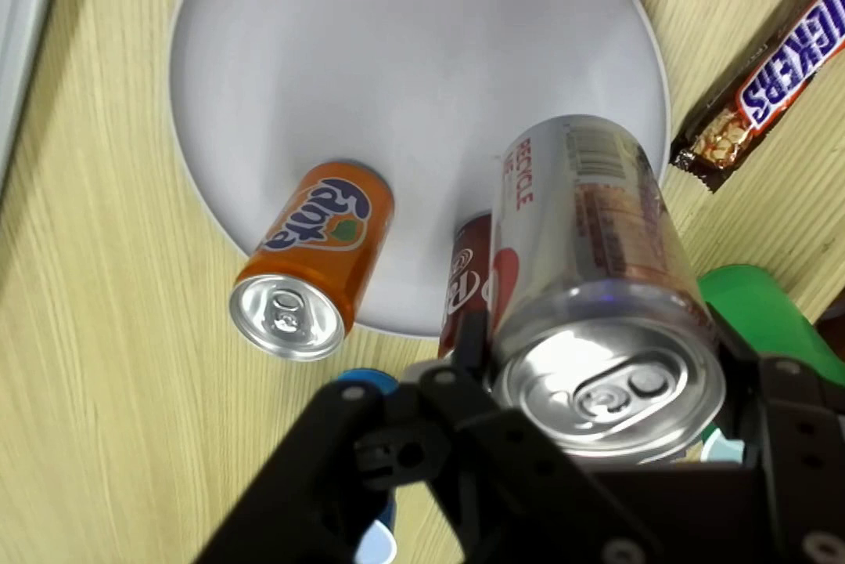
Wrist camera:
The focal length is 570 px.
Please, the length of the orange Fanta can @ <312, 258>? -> About 11.5 centimetres
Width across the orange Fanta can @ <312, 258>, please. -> About 5.4 centimetres
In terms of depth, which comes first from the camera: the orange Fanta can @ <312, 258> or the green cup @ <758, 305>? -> The orange Fanta can
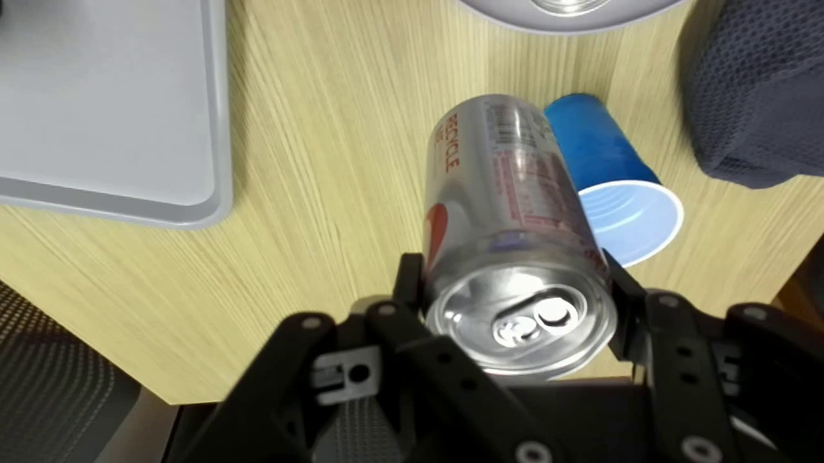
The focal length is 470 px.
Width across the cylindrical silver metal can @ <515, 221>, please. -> About 5.1 centimetres
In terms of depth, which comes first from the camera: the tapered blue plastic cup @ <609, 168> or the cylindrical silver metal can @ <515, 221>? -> The cylindrical silver metal can
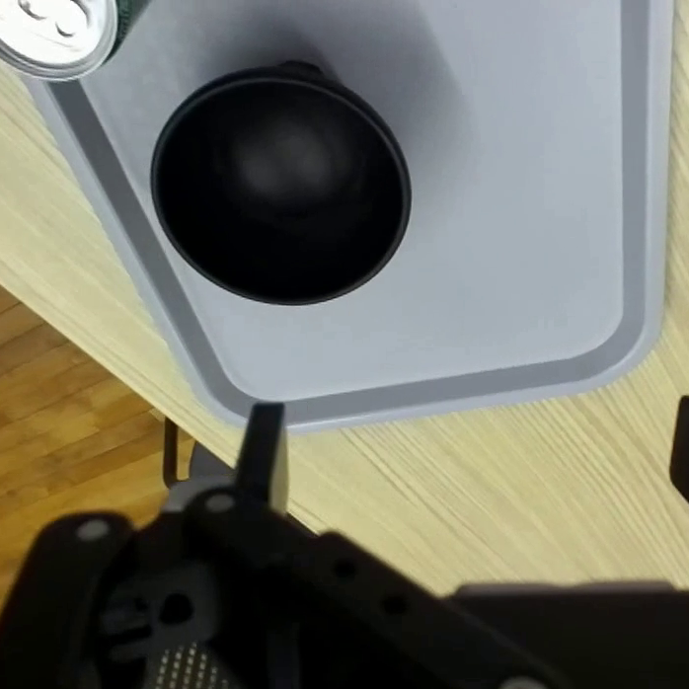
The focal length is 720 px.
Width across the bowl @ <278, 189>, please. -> About 12.1 centimetres
